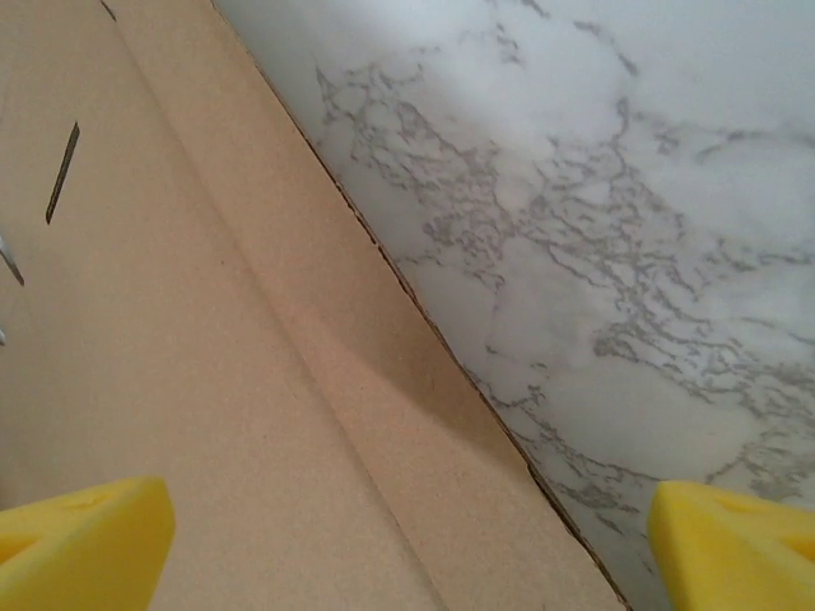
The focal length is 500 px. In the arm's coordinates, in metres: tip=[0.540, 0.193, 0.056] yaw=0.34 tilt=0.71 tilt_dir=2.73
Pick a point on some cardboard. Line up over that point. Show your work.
Cardboard: at (217, 336)
Going straight down, the gripper lands at: (489, 459)
Gap right in the image ≈ -0.109 m
Gap up in the image ≈ 0.029 m
Image right, in the arm's axes = (cos(yaw), sin(yaw)) = (cos(0.34), sin(0.34)) = (0.943, 0.333)
Image up, in the arm's axes = (-sin(yaw), cos(yaw)) = (-0.333, 0.943)
Move = gap right × image right + gap up × image up = -0.109 × (0.943, 0.333) + 0.029 × (-0.333, 0.943) = (-0.112, -0.009) m
New position = tip + move = (0.540, 0.193) + (-0.112, -0.009) = (0.428, 0.184) m
Length of the move = √((-0.112)² + (-0.009)²) = 0.112 m
Lined up to begin with (within 0.02 m)? 0.112 ≥ 0.02, so no
